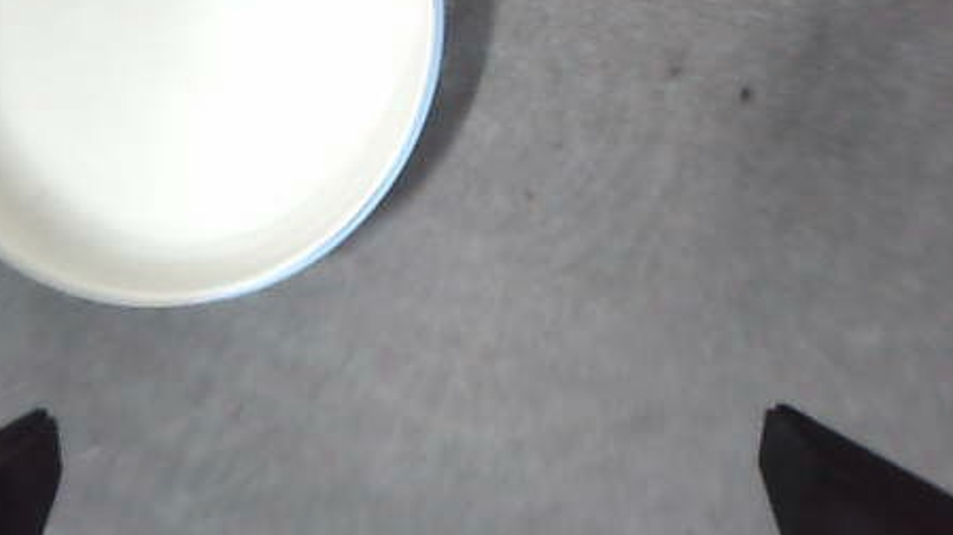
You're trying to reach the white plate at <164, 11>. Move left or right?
Left
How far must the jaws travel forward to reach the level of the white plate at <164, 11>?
10.3 in
